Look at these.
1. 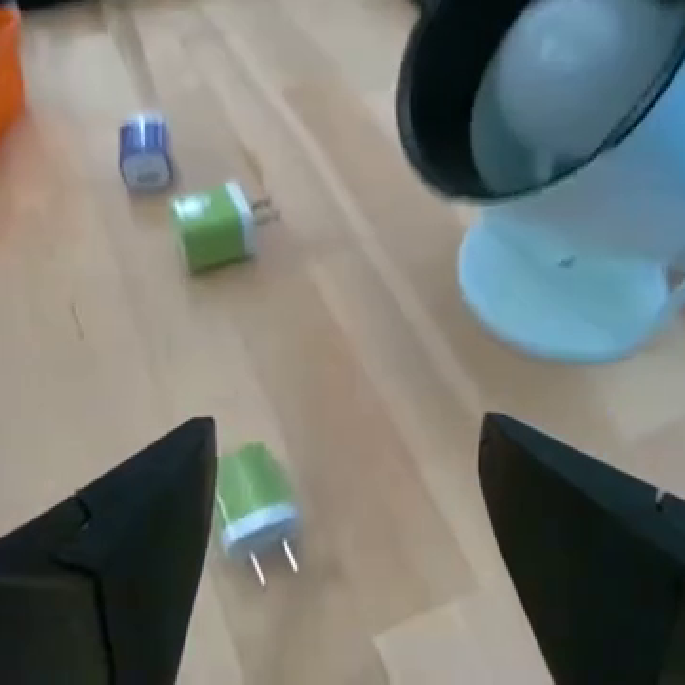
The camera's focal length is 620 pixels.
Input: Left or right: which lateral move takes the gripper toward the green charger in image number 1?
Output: left
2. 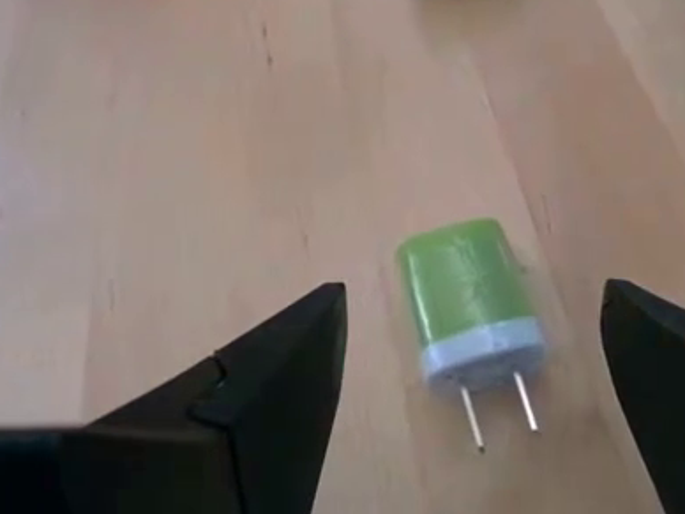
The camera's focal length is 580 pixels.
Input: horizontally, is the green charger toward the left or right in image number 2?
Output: right
